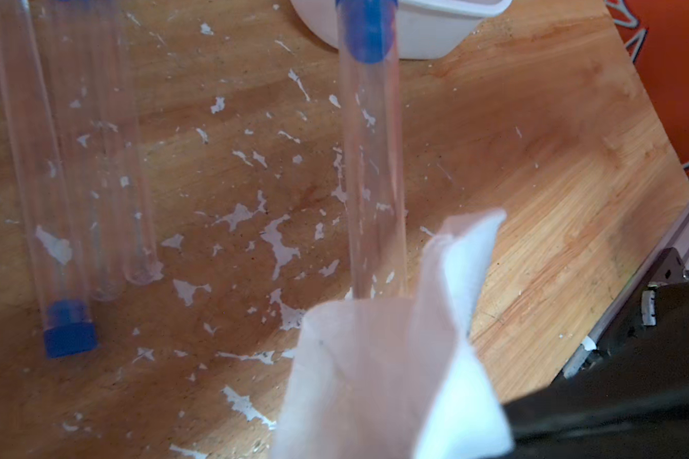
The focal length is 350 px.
Measured end to end, the blue cap near (70,339) is approximately 1 in.
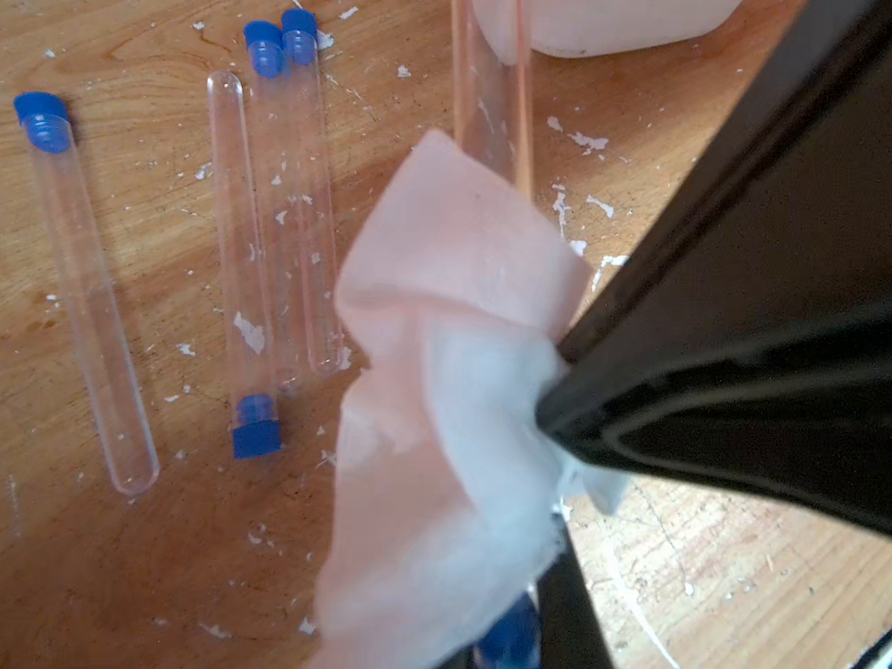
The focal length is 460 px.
Measured end to end, the test tube near (84,290) is approximately 6 in.
